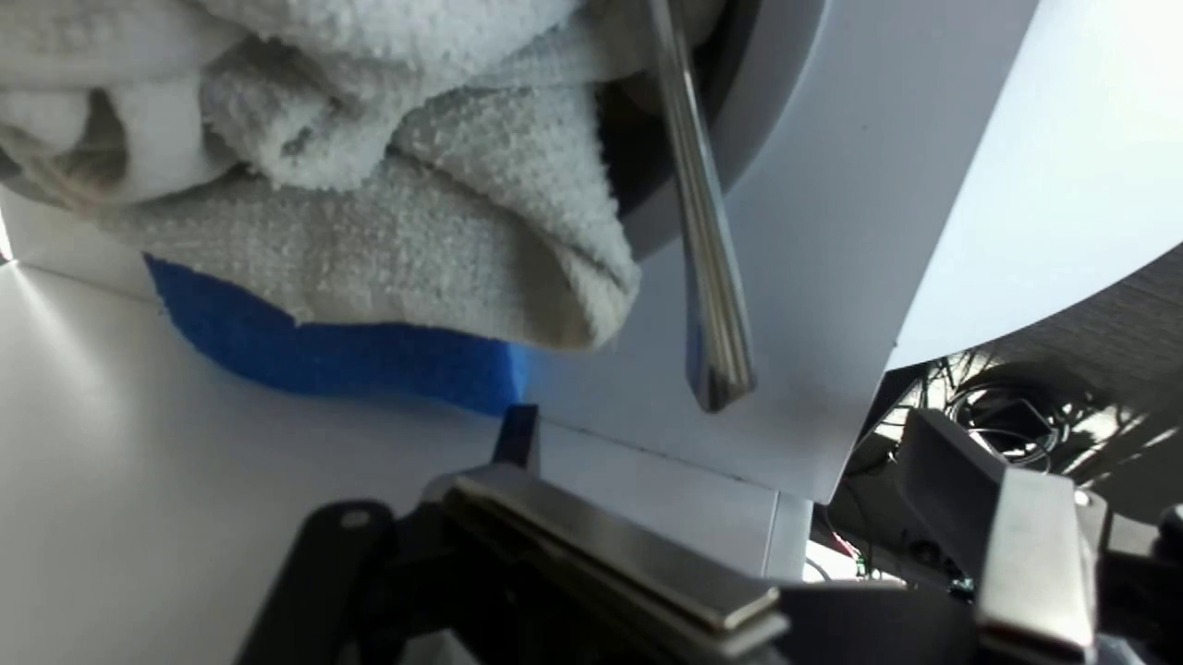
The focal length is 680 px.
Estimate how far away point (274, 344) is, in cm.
19.0
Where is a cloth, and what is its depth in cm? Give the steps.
Position in the image: (417, 211)
Edge pixels: (26, 174), (604, 174)
Apparent span = 604 - 26 = 578 px
Actual span ≈ 12.7 cm
Distance = focal length * actual span / apparent span = 680 * 12.7 / 578 = 14.9 cm
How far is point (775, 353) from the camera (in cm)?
16.7
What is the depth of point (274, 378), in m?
0.202
